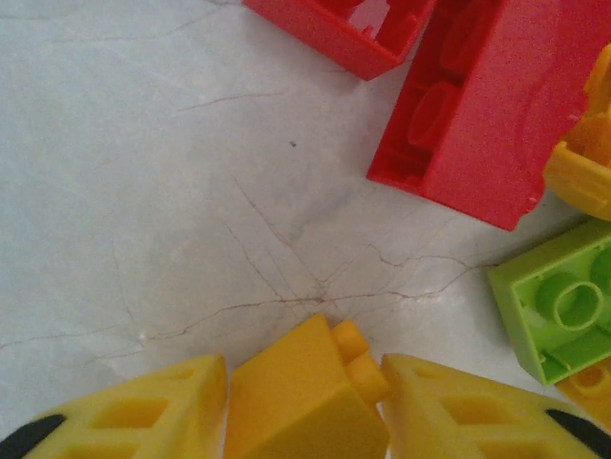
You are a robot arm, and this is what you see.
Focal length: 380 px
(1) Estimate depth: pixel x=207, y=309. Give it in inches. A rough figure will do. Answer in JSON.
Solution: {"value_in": 4}
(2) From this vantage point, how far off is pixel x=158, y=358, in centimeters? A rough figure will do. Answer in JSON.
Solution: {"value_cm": 10}
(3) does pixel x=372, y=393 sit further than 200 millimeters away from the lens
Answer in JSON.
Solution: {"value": false}
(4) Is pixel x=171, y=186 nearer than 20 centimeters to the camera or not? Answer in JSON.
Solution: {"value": true}
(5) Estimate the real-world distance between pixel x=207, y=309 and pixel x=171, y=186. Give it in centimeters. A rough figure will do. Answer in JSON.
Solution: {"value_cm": 3}
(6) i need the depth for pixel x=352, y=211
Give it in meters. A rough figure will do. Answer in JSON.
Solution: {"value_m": 0.09}
